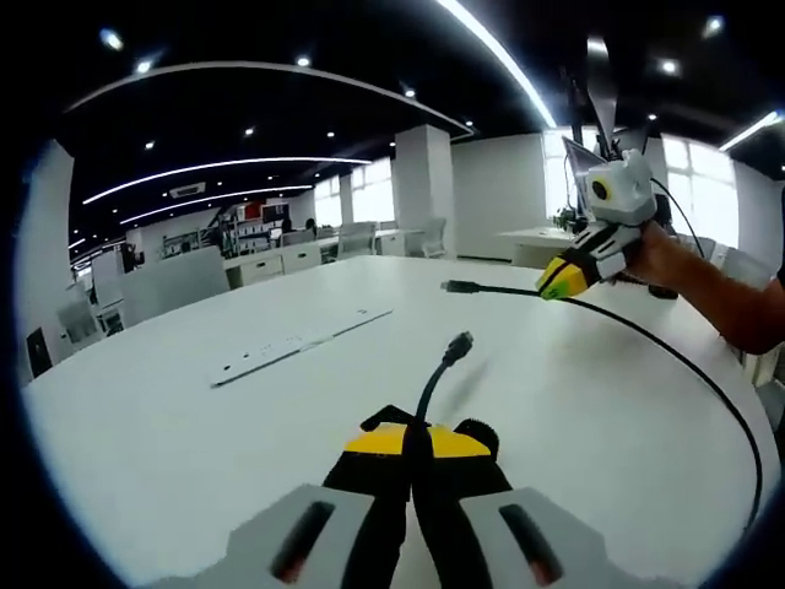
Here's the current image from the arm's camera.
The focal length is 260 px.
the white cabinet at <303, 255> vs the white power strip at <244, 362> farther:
The white cabinet
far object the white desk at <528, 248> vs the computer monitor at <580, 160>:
The white desk
